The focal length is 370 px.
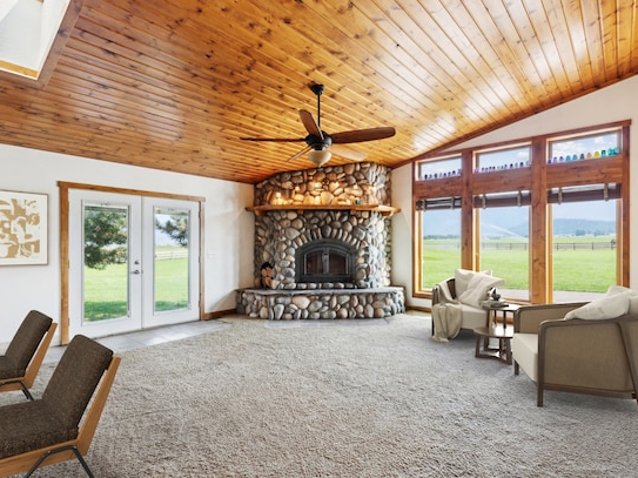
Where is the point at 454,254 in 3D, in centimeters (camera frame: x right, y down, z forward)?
(248, 28, 671)

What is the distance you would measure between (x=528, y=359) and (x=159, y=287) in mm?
5125

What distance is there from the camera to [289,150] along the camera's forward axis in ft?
19.3

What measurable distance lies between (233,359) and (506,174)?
508 cm

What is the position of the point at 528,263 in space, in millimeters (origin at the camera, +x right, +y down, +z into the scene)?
(3394, 403, 5912)

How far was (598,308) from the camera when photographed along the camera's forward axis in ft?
9.21

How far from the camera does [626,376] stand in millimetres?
2731

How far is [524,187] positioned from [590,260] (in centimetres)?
144

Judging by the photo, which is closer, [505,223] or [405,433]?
[405,433]

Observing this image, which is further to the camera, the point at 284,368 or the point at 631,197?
the point at 631,197

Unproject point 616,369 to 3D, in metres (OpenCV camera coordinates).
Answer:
(2.27, 0.99, 2.75)

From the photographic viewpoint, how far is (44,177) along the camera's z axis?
471 centimetres

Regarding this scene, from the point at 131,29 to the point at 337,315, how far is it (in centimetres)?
489

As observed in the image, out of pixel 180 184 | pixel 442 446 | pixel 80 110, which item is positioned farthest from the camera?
pixel 180 184

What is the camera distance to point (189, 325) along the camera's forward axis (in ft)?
19.5

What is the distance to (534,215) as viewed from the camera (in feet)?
18.9

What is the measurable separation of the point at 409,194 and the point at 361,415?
5157 millimetres

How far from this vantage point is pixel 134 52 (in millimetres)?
3165

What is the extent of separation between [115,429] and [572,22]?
17.5ft

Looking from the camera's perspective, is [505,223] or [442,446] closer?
[442,446]

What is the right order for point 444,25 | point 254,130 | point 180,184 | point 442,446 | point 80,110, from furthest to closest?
point 180,184 → point 254,130 → point 80,110 → point 444,25 → point 442,446

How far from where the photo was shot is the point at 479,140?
20.8 ft

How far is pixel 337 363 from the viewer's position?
400 centimetres
